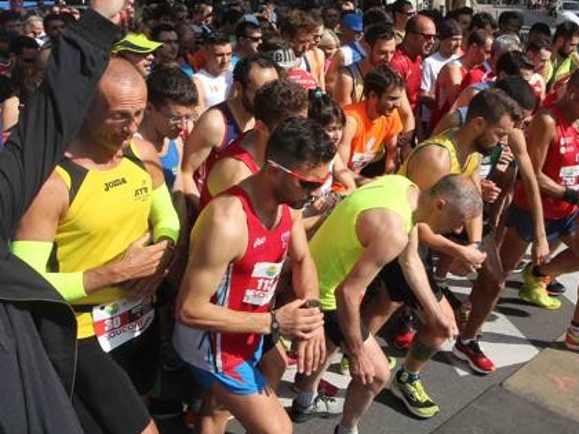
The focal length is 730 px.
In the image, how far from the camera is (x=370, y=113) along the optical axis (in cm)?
444

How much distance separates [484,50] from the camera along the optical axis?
6.05 meters

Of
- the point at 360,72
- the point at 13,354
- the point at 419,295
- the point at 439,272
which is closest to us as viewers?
the point at 13,354

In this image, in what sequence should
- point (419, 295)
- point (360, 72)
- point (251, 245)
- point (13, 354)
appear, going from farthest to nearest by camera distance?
point (360, 72)
point (419, 295)
point (251, 245)
point (13, 354)

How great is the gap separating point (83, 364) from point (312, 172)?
0.96 metres

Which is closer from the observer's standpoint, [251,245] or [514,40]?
[251,245]

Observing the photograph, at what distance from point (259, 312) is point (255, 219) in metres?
0.39

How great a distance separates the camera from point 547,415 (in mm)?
3604

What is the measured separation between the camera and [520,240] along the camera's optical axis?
446cm

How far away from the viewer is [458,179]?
9.56 ft

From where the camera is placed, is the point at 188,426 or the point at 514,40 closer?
the point at 188,426

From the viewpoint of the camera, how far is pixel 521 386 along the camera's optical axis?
3896mm

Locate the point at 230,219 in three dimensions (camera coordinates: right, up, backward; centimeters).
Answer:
(-18, -1, -244)

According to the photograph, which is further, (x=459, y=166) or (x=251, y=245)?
(x=459, y=166)

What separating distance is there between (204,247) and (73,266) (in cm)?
44

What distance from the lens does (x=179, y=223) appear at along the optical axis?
2.84 metres

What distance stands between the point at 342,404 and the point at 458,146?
145cm

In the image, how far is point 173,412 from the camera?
12.3 ft

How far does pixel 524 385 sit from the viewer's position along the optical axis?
3.91 m

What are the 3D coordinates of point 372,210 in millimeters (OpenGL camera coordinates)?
(328, 27, -2831)

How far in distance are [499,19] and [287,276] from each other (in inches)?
260

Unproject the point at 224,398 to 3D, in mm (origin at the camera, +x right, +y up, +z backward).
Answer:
(-224, -647, -2666)

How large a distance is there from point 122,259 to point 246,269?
1.32 ft
